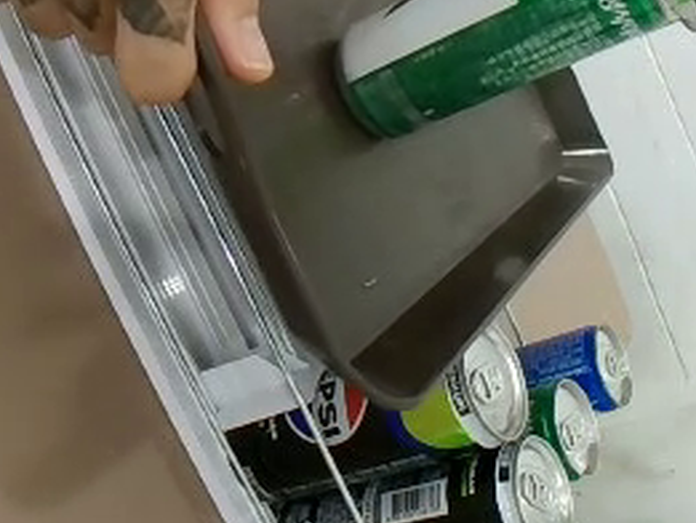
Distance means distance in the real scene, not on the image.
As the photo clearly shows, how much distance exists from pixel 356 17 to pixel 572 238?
560 millimetres

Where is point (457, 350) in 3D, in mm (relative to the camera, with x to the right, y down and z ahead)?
(44, 36, 384)

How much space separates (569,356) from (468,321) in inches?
5.63

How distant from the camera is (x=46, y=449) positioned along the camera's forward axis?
0.384 meters

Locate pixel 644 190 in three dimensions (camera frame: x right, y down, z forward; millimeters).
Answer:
(615, -154, 1953)

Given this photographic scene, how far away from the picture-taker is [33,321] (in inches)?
15.72

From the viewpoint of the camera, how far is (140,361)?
439 mm

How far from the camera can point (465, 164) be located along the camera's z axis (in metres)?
0.491

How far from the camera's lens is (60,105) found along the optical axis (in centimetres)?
43.8

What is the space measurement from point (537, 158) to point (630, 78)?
4.726ft

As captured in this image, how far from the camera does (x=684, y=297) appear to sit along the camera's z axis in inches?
77.17

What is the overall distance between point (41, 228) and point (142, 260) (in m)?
0.055

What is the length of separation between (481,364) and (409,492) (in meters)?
0.065

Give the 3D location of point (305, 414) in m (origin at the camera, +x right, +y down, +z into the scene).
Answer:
(-0.018, 0.064, 0.404)

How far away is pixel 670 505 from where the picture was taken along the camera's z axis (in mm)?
2068

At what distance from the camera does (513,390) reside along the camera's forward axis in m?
0.403

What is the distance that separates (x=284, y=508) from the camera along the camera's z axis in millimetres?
448

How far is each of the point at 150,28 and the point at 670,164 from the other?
179.3 cm
